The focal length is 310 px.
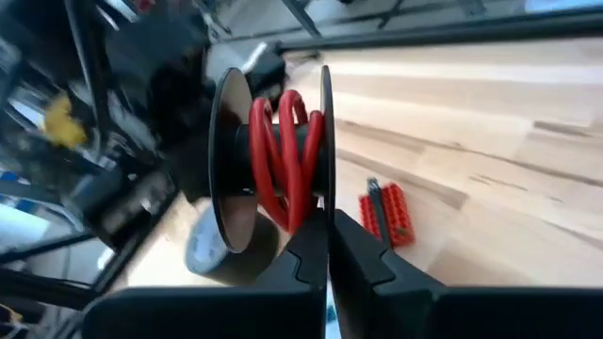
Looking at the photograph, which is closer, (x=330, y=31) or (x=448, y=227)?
(x=448, y=227)

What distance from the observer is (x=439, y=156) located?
1.039ft

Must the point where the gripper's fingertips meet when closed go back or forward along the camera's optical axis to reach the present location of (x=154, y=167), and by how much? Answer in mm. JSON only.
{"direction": "forward", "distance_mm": 98}

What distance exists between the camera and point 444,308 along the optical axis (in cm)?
3.6

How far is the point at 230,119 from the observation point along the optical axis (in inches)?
4.72

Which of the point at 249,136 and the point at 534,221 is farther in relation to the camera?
the point at 534,221

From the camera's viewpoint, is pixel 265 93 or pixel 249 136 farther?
pixel 265 93

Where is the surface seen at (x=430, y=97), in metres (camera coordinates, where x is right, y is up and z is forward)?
(0.158, 0.084, 0.369)

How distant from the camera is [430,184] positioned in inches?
12.11

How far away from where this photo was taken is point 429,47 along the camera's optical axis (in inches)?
16.47

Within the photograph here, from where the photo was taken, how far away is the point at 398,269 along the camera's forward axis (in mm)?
62

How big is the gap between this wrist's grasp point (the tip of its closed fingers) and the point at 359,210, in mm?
249

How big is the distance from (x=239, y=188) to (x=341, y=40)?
515 mm

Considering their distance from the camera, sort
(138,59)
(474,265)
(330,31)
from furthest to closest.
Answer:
(330,31) → (474,265) → (138,59)

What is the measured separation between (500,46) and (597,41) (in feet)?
0.27

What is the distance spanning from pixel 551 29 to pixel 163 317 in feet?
1.33

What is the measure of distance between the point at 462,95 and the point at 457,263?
0.621ft

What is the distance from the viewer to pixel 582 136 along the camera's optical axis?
0.24 metres

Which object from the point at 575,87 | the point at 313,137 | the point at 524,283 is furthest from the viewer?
the point at 575,87

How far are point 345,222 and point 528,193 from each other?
0.765ft

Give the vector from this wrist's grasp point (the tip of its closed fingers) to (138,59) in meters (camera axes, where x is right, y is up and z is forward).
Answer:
(-0.099, 0.077, 0.056)

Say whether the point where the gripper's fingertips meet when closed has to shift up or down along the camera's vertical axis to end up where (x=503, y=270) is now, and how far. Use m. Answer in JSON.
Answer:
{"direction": "down", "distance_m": 0.061}

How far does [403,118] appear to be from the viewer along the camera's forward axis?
14.96 inches

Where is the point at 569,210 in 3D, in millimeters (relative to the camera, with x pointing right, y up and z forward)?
(199, -33, 222)

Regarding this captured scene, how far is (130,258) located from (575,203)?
2.539 ft

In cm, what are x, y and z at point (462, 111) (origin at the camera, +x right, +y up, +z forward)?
(17.6, 5.9, 32.8)

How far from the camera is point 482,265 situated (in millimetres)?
239
